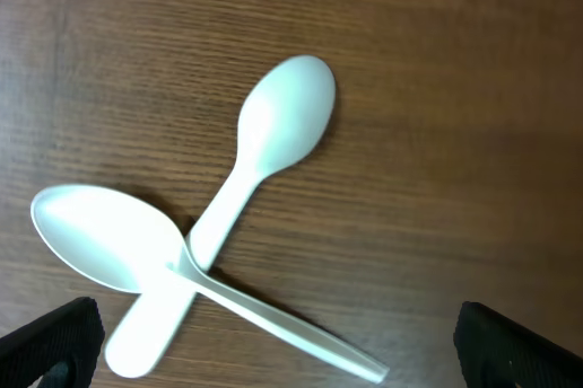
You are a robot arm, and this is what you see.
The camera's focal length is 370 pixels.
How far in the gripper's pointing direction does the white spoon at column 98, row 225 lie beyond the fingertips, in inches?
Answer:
2.2
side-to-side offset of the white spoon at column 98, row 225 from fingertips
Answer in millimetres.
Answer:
left 72
